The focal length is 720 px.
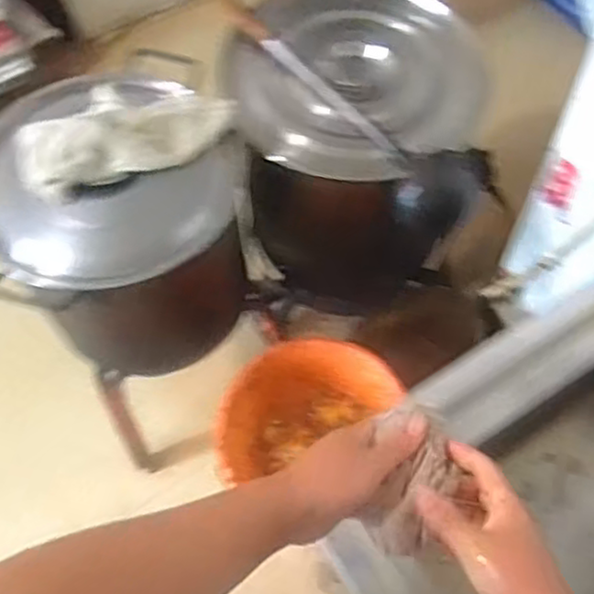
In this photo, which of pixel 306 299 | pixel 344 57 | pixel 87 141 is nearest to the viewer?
pixel 87 141

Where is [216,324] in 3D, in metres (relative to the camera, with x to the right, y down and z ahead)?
(-0.120, 0.041, 1.138)

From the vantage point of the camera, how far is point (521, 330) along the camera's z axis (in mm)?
737

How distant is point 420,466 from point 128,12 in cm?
180.3

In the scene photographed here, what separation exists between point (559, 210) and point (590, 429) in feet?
1.133

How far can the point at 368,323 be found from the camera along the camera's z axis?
1.364 meters

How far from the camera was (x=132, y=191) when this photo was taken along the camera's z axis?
0.907m

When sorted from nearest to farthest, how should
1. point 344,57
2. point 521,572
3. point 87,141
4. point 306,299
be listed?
1. point 521,572
2. point 87,141
3. point 344,57
4. point 306,299

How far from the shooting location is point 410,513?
1.654ft

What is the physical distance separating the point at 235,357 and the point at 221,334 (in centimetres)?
35.4

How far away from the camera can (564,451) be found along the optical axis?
95.1cm

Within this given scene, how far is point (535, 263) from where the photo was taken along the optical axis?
1205 millimetres

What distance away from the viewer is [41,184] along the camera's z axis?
2.821 feet

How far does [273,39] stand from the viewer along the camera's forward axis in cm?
106.4

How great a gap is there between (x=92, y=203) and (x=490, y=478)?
599mm

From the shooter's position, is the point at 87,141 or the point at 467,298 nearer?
the point at 87,141

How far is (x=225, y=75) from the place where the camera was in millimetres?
1071

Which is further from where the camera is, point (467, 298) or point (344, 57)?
point (467, 298)

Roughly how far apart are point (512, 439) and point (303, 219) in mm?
495

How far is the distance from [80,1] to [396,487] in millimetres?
1768

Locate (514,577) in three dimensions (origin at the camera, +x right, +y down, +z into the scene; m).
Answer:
(0.137, 0.174, 0.440)

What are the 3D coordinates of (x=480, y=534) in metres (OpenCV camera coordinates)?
(0.122, 0.156, 0.466)
